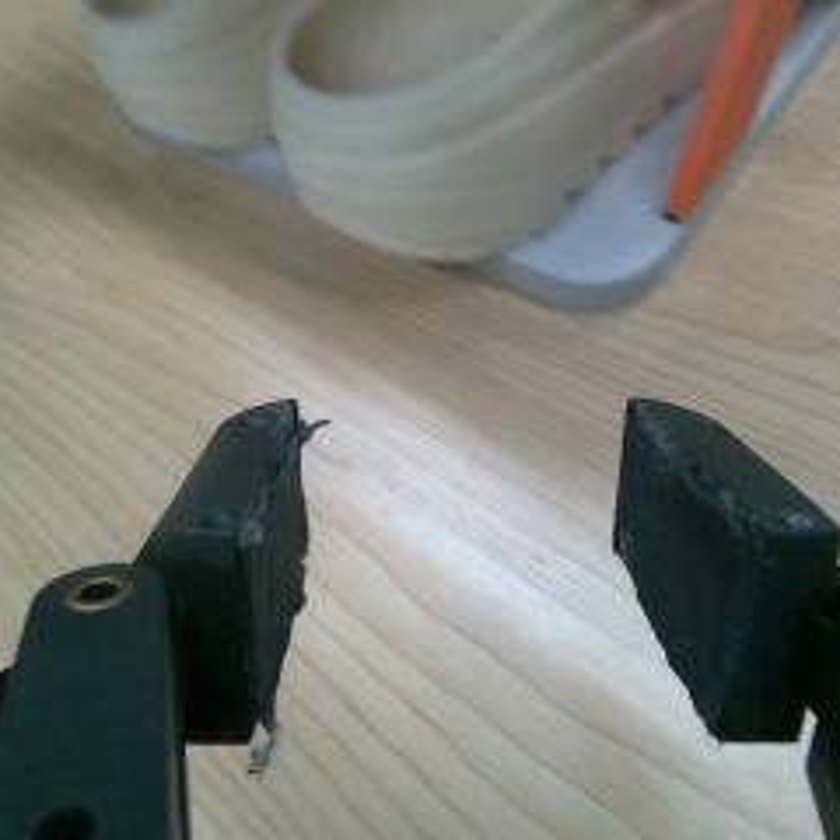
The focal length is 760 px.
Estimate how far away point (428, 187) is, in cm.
19.3
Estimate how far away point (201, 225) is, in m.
0.274
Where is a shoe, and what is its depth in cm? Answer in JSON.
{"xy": [460, 106], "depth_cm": 18.1}
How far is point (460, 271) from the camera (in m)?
0.234
